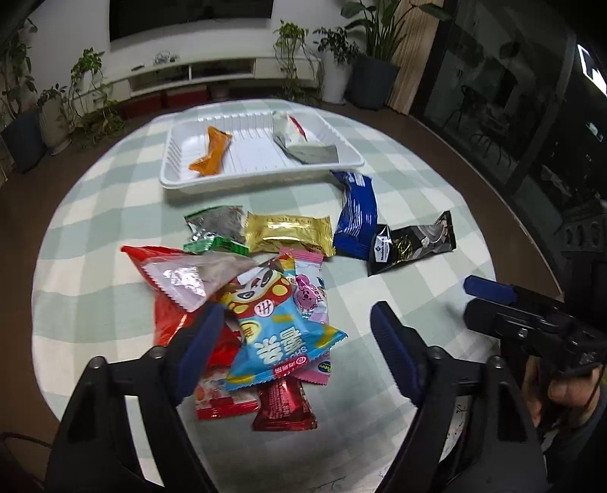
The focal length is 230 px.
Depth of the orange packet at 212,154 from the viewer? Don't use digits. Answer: twenty-eight centimetres
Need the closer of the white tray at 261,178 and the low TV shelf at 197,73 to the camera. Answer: the white tray
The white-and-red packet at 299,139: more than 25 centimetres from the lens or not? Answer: yes
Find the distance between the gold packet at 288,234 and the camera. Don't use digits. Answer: twenty-three centimetres
